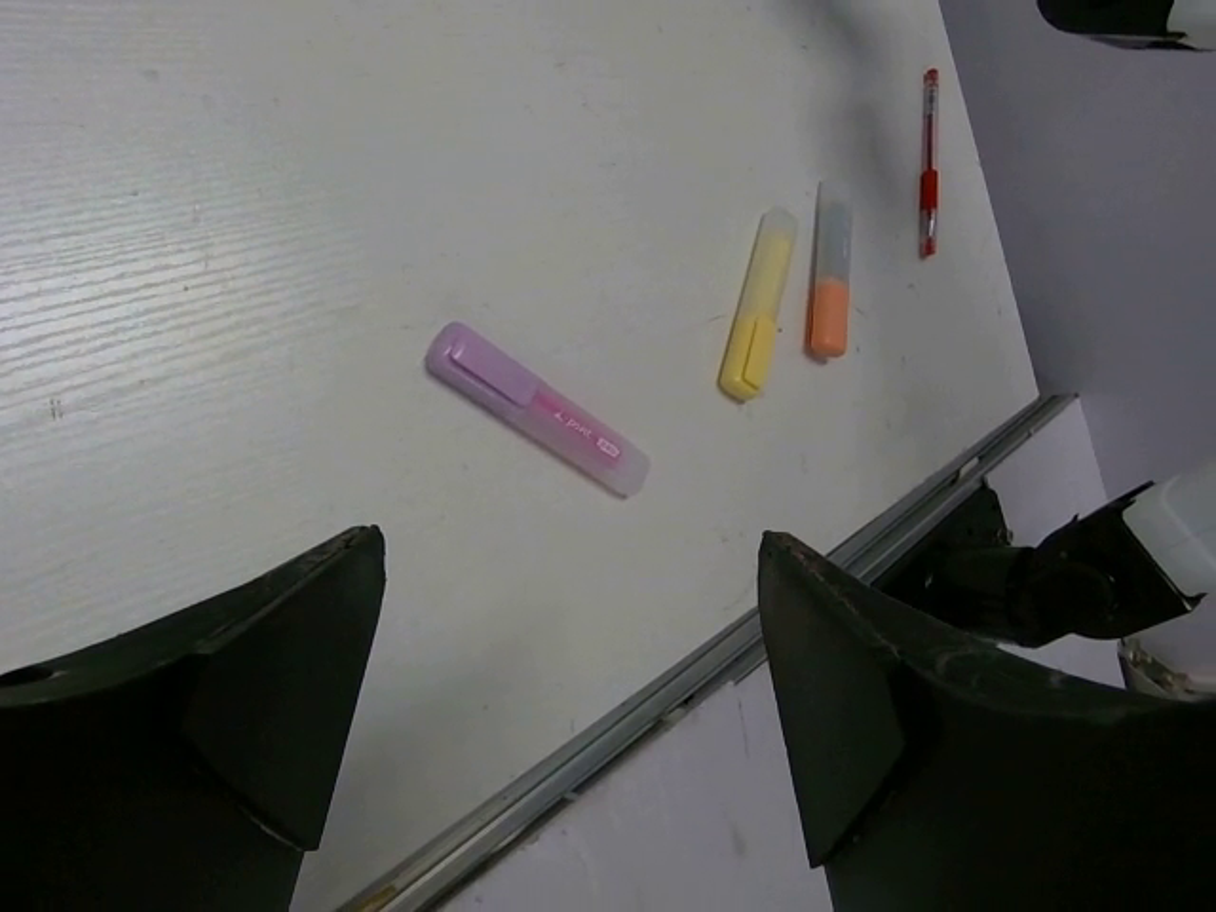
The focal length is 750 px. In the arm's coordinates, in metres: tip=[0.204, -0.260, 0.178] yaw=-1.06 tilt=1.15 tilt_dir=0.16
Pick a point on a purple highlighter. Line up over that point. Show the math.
Purple highlighter: pixel (462, 360)
Where the gripper would land: (316, 556)
Error right in the image ≈ 0.048 m
Error up in the image ≈ 0.080 m
Image right, in the arm's axes = (cos(yaw), sin(yaw)) = (cos(-1.06), sin(-1.06)) = (0.489, -0.872)
Image up, in the arm's axes = (-sin(yaw), cos(yaw)) = (0.872, 0.489)
Move = error right * image right + error up * image up = 0.048 * (0.489, -0.872) + 0.080 * (0.872, 0.489) = (0.093, -0.003) m
New position = tip + move = (0.204, -0.260) + (0.093, -0.003) = (0.297, -0.263) m
Length of the move = sqrt(0.093^2 + (-0.003)^2) = 0.093 m
Already lined up (within 0.02 m)? 0.093 >= 0.02, so no
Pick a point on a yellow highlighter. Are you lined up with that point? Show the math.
Yellow highlighter: pixel (753, 333)
Where the gripper would land: (316, 556)
Error right in the image ≈ 0.219 m
Error up in the image ≈ 0.124 m
Image right, in the arm's axes = (cos(yaw), sin(yaw)) = (cos(-1.06), sin(-1.06)) = (0.489, -0.872)
Image up, in the arm's axes = (-sin(yaw), cos(yaw)) = (0.872, 0.489)
Move = error right * image right + error up * image up = 0.219 * (0.489, -0.872) + 0.124 * (0.872, 0.489) = (0.215, -0.130) m
New position = tip + move = (0.204, -0.260) + (0.215, -0.130) = (0.419, -0.390) m
Length of the move = sqrt(0.215^2 + (-0.130)^2) = 0.251 m
Lined up (within 0.02 m)? 0.251 >= 0.02, so no
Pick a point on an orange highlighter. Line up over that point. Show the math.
Orange highlighter: pixel (833, 213)
Where the gripper would land: (316, 556)
Error right in the image ≈ 0.296 m
Error up in the image ≈ 0.216 m
Image right, in the arm's axes = (cos(yaw), sin(yaw)) = (cos(-1.06), sin(-1.06)) = (0.489, -0.872)
Image up, in the arm's axes = (-sin(yaw), cos(yaw)) = (0.872, 0.489)
Move = error right * image right + error up * image up = 0.296 * (0.489, -0.872) + 0.216 * (0.872, 0.489) = (0.333, -0.152) m
New position = tip + move = (0.204, -0.260) + (0.333, -0.152) = (0.537, -0.412) m
Length of the move = sqrt(0.333^2 + (-0.152)^2) = 0.366 m
Already lined up (within 0.02 m)? 0.366 >= 0.02, so no
